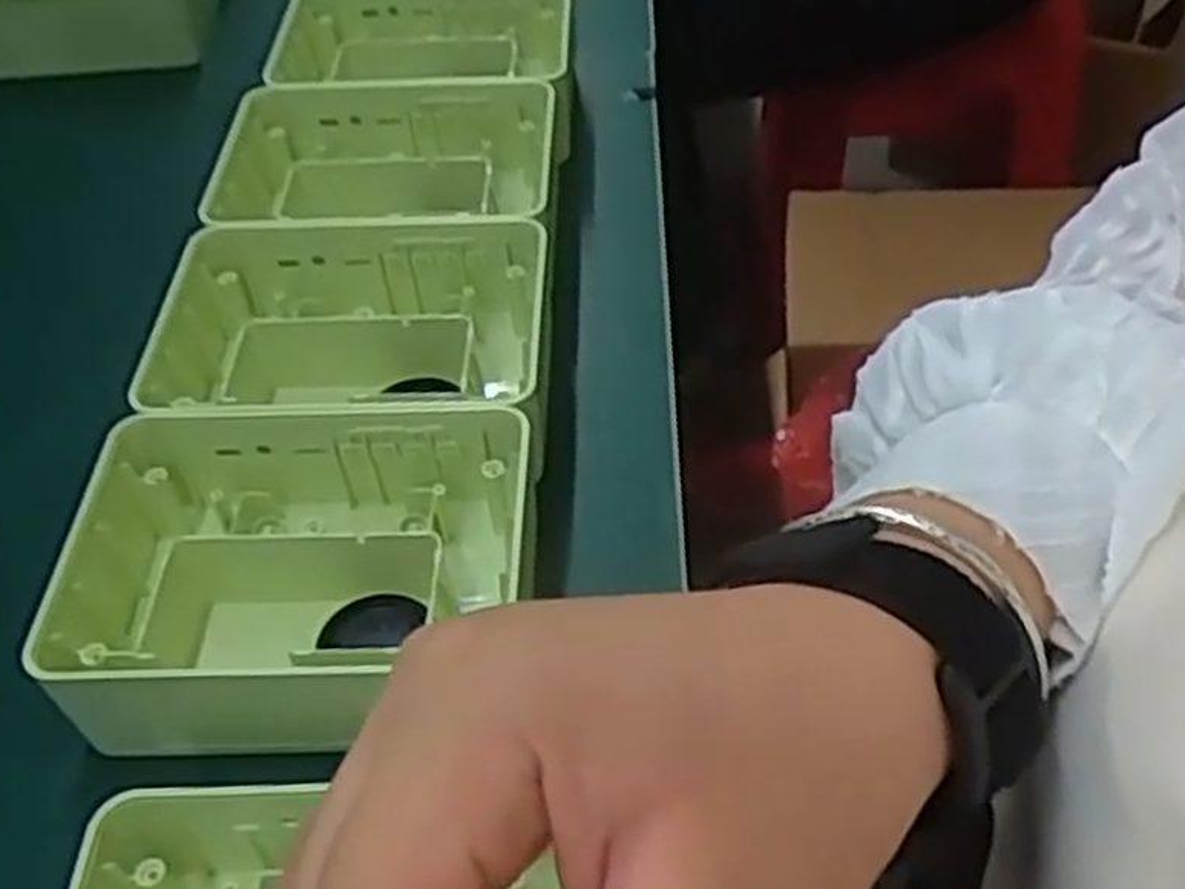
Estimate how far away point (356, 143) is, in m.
0.501
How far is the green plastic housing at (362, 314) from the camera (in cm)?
45.8
